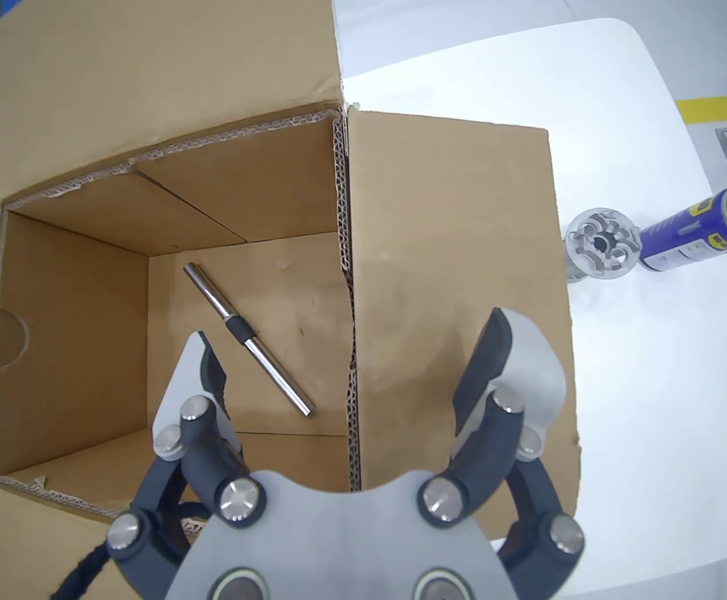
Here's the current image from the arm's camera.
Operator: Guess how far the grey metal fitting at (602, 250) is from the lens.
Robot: 8.4 inches, roughly.
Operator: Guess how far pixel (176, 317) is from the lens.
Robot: 13.3 inches, roughly.
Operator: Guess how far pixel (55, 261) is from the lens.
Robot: 9.8 inches, roughly.
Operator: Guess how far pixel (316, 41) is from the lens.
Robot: 5.4 inches, roughly.
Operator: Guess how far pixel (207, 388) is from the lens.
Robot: 3.5 inches, roughly.
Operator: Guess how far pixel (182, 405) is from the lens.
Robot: 3.2 inches, roughly.
